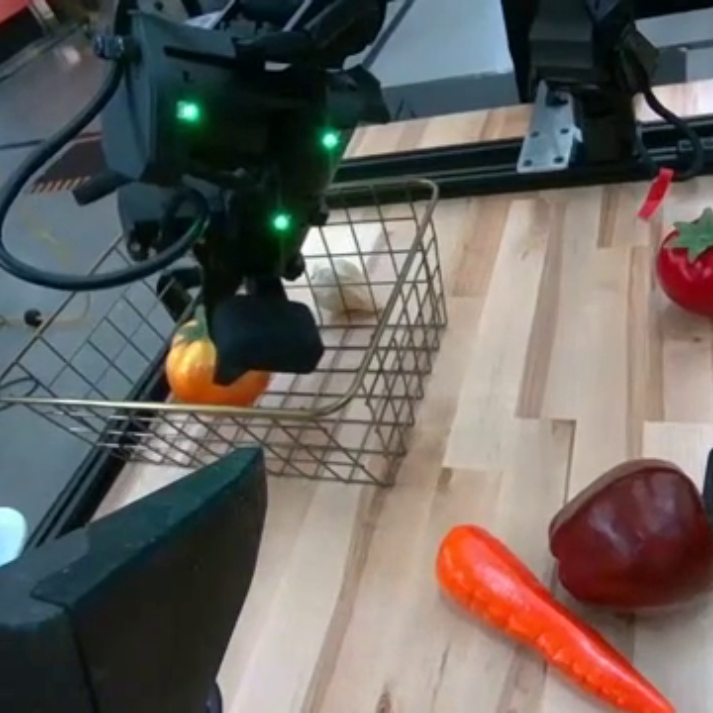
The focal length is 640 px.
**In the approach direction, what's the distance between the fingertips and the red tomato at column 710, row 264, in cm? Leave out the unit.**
33.1

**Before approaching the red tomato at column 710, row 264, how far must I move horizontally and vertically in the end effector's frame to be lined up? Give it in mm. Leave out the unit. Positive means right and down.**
(+176, +29)

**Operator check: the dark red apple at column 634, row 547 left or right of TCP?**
right

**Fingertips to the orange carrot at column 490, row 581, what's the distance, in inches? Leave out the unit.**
9.9

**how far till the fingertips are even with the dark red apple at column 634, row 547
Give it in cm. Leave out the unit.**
15.9

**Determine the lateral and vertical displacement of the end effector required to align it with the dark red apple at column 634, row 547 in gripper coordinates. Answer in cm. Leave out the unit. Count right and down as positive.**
(+8.6, +13.1)

